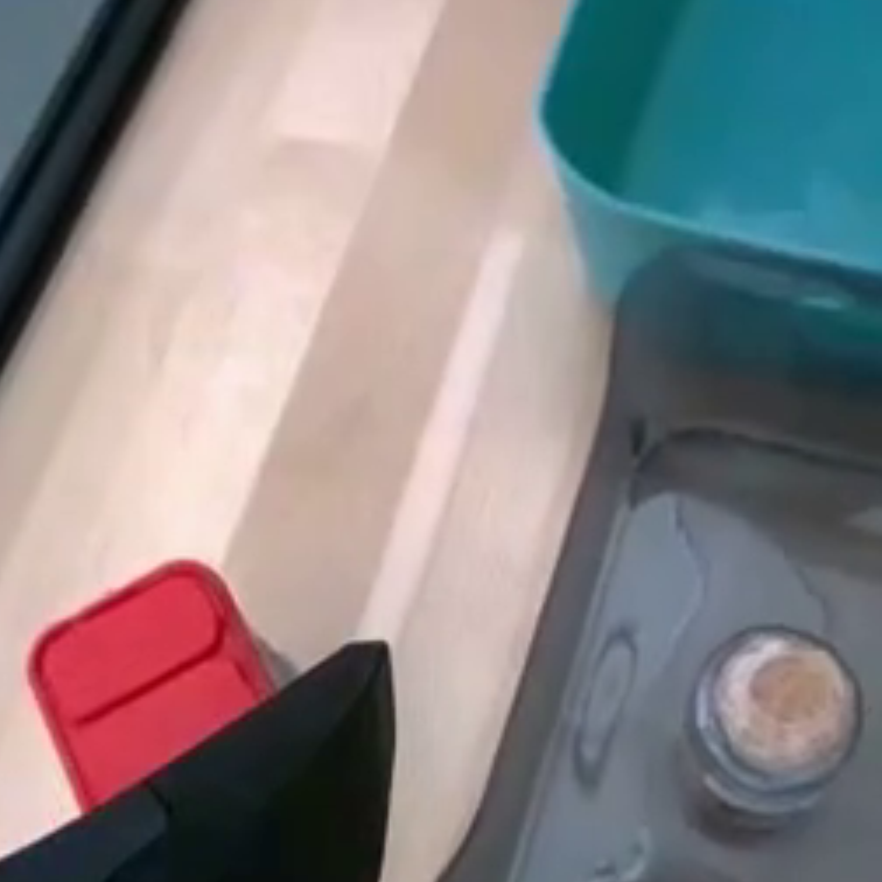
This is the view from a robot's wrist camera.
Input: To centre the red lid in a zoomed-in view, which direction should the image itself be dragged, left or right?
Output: right
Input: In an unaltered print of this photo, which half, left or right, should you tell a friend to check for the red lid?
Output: left
